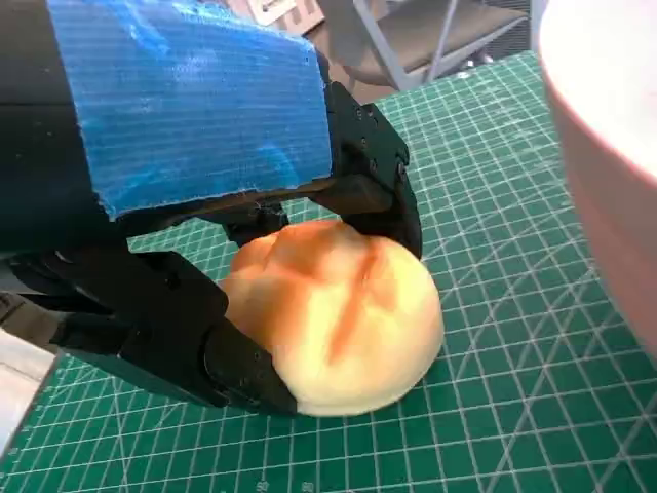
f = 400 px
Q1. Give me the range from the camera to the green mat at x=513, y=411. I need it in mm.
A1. 123mm

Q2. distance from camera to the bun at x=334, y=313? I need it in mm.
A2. 117mm

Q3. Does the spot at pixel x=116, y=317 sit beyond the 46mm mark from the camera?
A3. yes

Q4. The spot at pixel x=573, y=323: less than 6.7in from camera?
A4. yes

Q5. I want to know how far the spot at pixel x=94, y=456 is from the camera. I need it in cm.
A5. 16cm

